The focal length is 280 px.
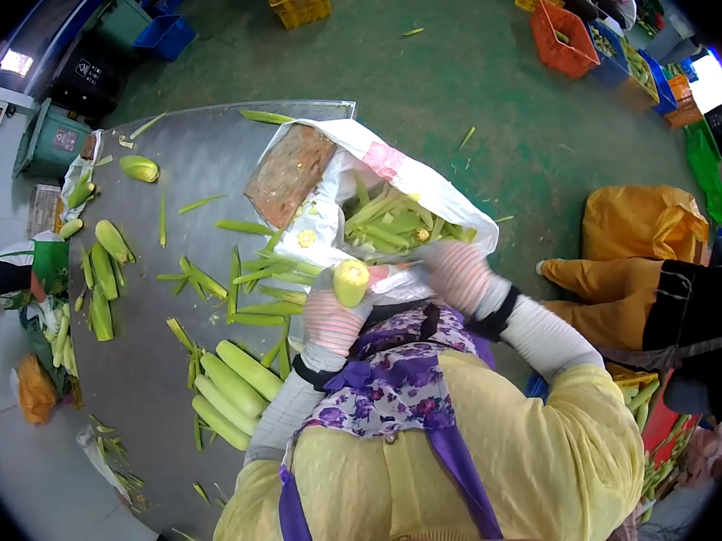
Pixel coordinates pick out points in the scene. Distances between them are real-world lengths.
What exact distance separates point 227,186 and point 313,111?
0.280 meters

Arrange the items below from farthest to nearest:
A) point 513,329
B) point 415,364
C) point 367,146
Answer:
point 367,146 > point 513,329 > point 415,364

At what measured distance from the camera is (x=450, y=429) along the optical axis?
0.205 m

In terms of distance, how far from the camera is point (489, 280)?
37.1 cm

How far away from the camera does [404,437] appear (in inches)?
8.62

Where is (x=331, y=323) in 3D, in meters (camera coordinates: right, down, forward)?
(-0.043, 0.076, 0.391)

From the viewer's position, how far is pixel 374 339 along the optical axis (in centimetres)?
49.4

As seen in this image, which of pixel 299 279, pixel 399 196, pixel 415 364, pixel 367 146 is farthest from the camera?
pixel 399 196

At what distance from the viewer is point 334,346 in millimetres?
389

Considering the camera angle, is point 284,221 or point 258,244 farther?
point 258,244

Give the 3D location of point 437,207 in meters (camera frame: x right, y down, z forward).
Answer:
(0.172, -0.142, 0.594)

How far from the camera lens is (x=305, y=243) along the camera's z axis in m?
0.583

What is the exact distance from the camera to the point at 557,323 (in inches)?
12.93

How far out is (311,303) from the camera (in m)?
0.405

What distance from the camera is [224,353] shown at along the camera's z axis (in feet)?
1.905

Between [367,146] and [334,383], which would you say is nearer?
[334,383]

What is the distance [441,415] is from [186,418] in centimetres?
80.8

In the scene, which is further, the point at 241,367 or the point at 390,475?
the point at 241,367

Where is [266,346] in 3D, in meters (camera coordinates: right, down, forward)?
(-0.225, 0.180, 0.614)

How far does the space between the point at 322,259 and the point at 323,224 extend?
77 mm

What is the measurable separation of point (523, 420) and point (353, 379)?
0.208 m

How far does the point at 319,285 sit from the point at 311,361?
4.44 inches

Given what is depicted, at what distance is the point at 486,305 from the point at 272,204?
45.0 centimetres
